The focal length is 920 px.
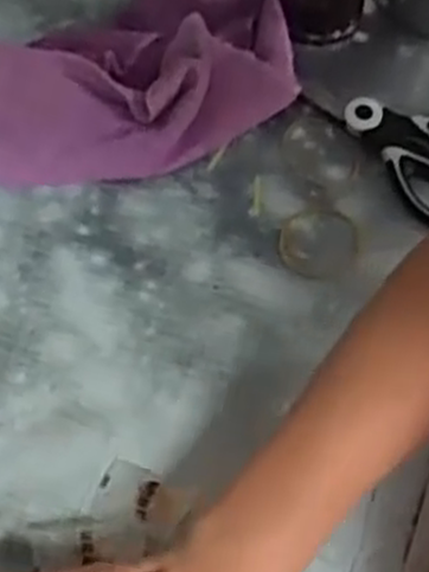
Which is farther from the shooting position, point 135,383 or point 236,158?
point 236,158

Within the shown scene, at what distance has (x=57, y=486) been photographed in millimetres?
485

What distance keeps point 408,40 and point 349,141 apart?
0.11 m

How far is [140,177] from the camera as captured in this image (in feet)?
1.94

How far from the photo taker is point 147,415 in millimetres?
510

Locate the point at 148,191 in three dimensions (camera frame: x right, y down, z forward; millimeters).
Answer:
(-41, -58, 590)

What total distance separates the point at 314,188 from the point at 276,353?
122mm

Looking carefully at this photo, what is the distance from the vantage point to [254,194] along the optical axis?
1.942ft

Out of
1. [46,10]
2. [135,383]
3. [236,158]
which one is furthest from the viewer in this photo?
[46,10]

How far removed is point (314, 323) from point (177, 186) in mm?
127

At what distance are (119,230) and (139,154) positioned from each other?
1.98 inches

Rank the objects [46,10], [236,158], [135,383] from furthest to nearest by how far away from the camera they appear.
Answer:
1. [46,10]
2. [236,158]
3. [135,383]

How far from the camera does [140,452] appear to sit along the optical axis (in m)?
0.50

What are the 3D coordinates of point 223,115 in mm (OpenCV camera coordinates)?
(6, -108, 605)

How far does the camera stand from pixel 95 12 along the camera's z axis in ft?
2.19

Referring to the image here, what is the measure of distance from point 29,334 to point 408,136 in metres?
0.27

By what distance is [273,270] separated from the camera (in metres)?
0.56

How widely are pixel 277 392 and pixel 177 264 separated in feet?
0.36

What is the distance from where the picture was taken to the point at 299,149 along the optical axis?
60.8 cm

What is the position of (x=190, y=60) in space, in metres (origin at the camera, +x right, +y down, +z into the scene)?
(-0.014, -0.139, 0.597)

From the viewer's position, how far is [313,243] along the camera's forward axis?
574 mm

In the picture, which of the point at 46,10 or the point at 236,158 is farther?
the point at 46,10
